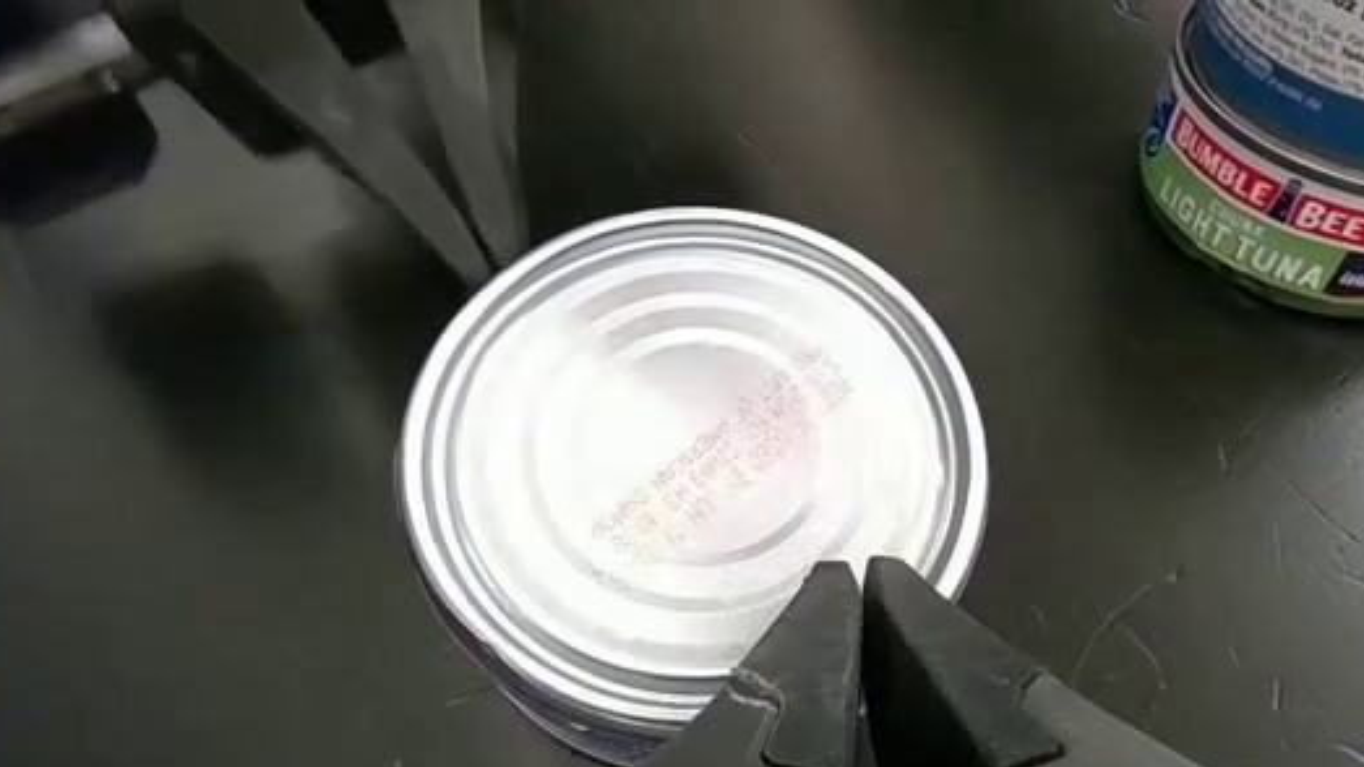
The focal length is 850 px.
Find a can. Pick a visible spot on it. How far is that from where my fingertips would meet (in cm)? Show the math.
Where the fingertips would meet: at (881, 609), depth ≈ 10.9 cm
Can: at (692, 426), depth ≈ 12.1 cm
Ahead = object depth − fingertip depth = 12.1 − 10.9 = 1.2 cm
Right of the fingertips ≈ -2.6 cm
Down from the fingertips ≈ -2.4 cm
Distance = √(ahead² + right² + down²) = √(1.2² + (-2.6)² + (-2.4)²) = 3.7 cm
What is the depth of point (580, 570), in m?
0.113
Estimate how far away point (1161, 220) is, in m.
0.195
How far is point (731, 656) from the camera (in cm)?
10.9
